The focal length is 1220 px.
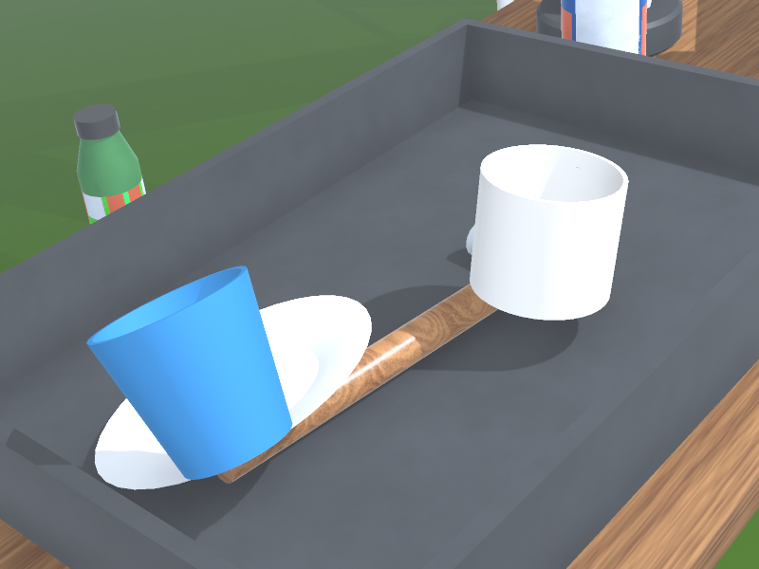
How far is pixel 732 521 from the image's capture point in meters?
0.667

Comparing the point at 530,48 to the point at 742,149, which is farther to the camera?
the point at 530,48

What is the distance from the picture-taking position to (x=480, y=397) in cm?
75.7

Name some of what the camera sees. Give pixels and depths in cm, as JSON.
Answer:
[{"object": "cup", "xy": [199, 373], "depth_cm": 60.3}]

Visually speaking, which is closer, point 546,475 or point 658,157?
point 546,475

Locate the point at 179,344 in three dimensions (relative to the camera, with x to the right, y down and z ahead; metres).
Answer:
(-0.097, 0.029, 0.597)

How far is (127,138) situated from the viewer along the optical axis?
103.33 inches

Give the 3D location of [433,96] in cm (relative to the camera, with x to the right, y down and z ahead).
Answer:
(4.7, -16.6, 107.8)

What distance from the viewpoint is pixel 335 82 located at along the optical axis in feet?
9.077

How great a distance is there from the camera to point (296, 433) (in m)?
0.725

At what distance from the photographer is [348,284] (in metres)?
0.881

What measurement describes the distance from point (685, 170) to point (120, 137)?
17.30 inches

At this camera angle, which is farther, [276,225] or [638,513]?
[276,225]

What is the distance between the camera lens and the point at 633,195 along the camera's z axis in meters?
0.947

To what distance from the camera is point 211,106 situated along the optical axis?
2.724m

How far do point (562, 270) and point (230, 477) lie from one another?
23.2 cm

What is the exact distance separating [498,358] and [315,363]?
0.130 m

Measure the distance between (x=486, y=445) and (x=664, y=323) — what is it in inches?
6.49
